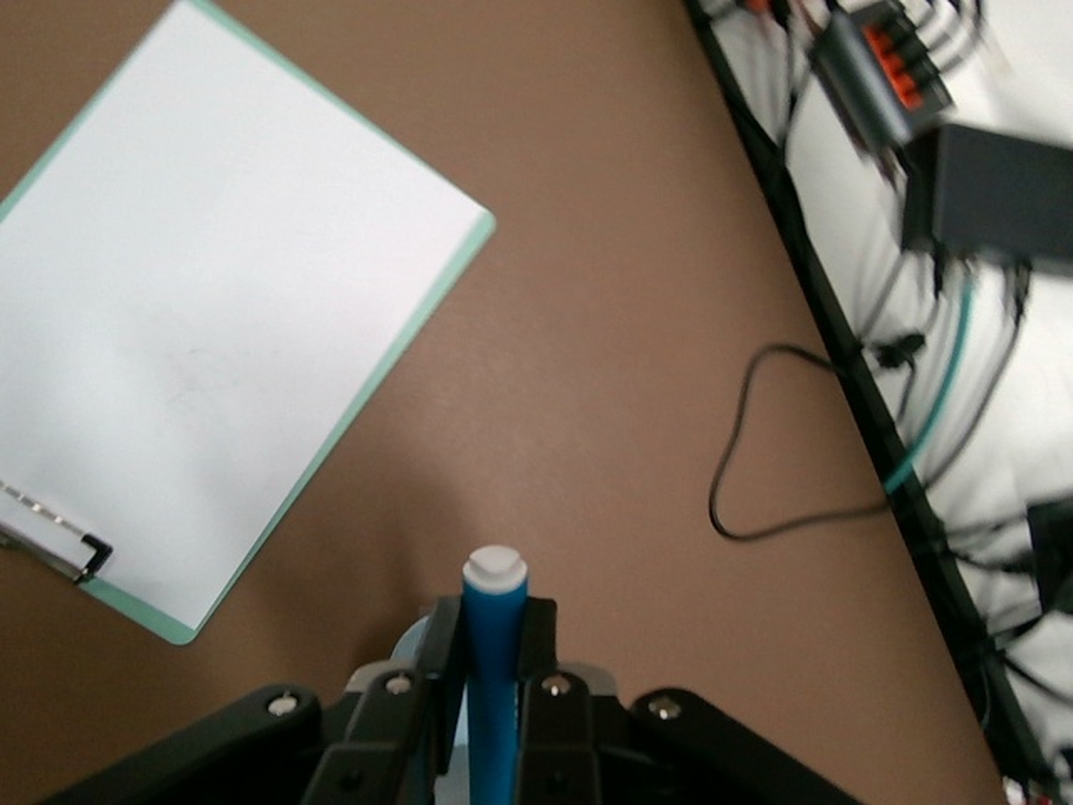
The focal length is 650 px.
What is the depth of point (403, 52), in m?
0.397
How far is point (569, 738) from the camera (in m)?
0.102
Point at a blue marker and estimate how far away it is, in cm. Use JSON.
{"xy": [493, 574], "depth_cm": 15.0}
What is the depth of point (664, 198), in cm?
42.3
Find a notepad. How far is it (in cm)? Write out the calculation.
Pixel: (228, 252)
Edge pixels: (39, 500), (334, 98)
Size in the image = √((334 - 39)² + (500 - 98)²) = 499 px
Physical size ≈ 28.1 cm
Distance from the camera = focal length · physical size / size in the image = 650 · 28.1 / 499 = 36.6 cm
